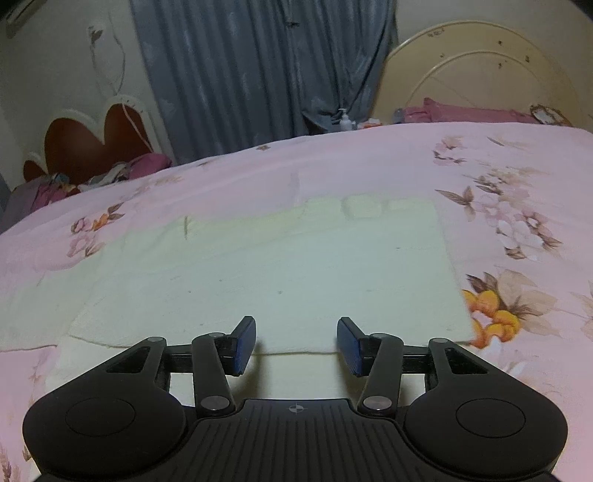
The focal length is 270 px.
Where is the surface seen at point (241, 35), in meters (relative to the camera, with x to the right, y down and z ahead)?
(-0.261, -1.110, 1.038)

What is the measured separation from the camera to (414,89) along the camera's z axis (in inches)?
48.15

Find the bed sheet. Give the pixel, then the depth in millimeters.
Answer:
(370, 156), 367 millimeters

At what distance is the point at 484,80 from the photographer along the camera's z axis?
3.603 feet

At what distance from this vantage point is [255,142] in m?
1.456

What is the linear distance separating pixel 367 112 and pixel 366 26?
1.622ft

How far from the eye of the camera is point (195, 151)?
145.4 cm

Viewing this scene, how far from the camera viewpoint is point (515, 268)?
19.4 cm

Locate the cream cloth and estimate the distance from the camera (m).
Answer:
(282,274), 0.232 m

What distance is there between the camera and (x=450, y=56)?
3.451 feet

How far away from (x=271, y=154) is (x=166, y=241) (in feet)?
0.718

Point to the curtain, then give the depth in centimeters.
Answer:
(259, 74), 119.4 centimeters

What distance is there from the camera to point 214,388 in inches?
2.48

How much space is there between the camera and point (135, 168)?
137.3cm

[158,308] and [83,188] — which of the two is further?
[83,188]

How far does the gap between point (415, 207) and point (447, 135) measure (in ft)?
0.799

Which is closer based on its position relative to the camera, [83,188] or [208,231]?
[208,231]

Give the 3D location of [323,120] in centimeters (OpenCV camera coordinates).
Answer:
(16.1, -71.9, 133.2)

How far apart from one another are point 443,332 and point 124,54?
187.8 cm

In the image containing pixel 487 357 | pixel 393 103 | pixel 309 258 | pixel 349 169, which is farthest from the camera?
pixel 393 103
